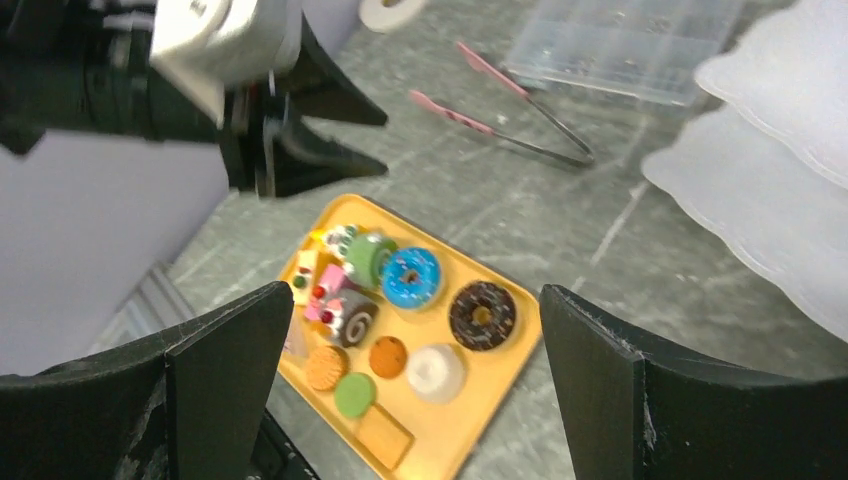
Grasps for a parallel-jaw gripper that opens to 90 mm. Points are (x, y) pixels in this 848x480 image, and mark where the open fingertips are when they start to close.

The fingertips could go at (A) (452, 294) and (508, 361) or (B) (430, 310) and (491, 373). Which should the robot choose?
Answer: A

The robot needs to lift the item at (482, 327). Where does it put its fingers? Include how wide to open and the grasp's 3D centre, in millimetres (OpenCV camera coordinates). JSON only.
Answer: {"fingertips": [[450, 338], [526, 300]], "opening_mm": 84, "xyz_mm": [54, 80, 424]}

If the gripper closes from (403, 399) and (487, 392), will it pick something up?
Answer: No

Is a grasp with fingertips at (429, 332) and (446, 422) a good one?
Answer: Yes

